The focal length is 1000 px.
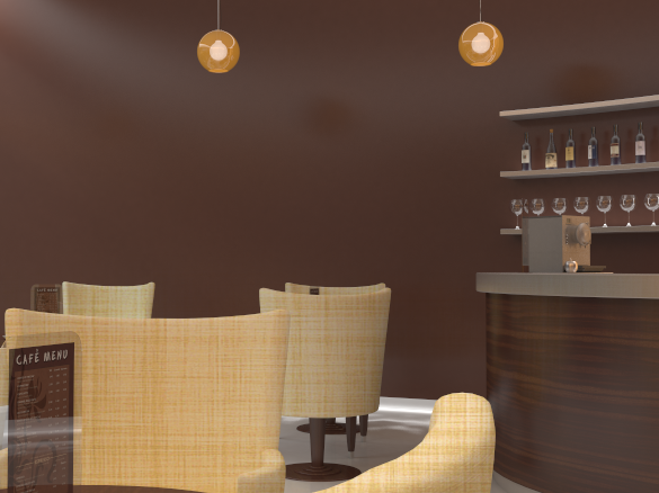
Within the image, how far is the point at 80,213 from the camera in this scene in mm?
8539

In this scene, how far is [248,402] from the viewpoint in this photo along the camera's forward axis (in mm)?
2539

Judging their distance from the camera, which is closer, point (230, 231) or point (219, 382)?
point (219, 382)

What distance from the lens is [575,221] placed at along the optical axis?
6.10 meters

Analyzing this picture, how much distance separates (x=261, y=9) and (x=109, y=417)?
623 cm

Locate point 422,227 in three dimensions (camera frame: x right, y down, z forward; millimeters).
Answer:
(731, -147, 7914)

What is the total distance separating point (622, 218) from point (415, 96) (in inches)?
74.1

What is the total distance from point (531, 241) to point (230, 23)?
3.55 metres

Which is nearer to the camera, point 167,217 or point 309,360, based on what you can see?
point 309,360

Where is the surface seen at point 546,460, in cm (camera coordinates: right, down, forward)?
(99, 98, 465)

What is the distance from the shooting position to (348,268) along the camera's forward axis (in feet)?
26.6

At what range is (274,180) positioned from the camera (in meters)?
8.29

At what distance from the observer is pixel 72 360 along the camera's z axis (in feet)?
5.44

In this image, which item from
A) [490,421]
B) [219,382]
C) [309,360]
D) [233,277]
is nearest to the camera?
[490,421]

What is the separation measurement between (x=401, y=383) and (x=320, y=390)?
113 inches

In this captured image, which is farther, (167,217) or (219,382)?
(167,217)

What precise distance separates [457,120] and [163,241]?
8.72 ft

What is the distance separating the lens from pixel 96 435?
2602 mm

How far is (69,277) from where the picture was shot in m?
8.54

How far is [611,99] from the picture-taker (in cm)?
722

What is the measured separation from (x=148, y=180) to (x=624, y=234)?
3889 mm

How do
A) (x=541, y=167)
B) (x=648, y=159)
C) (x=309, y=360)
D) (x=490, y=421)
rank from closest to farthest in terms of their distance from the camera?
1. (x=490, y=421)
2. (x=309, y=360)
3. (x=648, y=159)
4. (x=541, y=167)

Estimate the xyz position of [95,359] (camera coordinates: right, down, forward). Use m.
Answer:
(-0.62, 0.30, 2.63)
